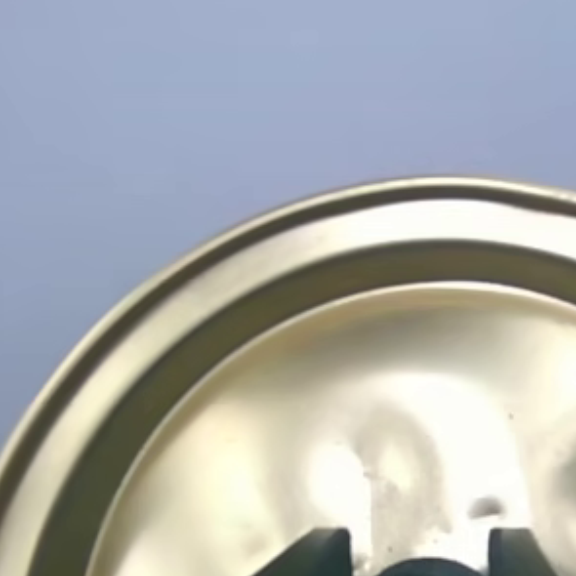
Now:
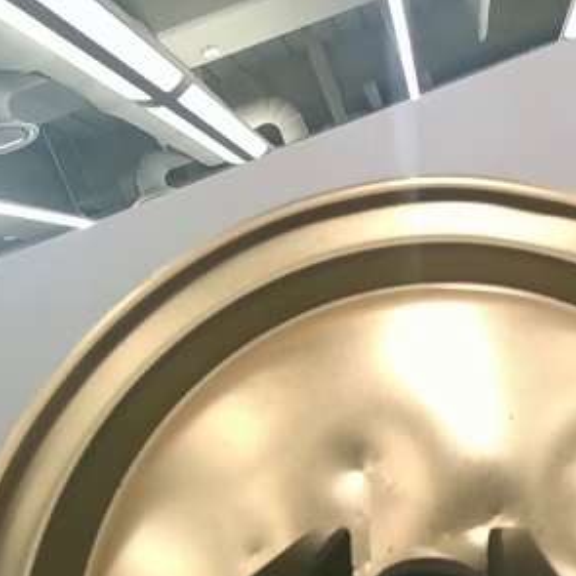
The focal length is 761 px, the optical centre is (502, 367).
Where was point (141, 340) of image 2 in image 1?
moved
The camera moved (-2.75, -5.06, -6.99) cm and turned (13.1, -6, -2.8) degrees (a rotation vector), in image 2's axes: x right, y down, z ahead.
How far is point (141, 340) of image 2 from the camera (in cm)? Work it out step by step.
In image 1: it moved, so can't triangulate
Estimated depth ≈ 14.3 cm
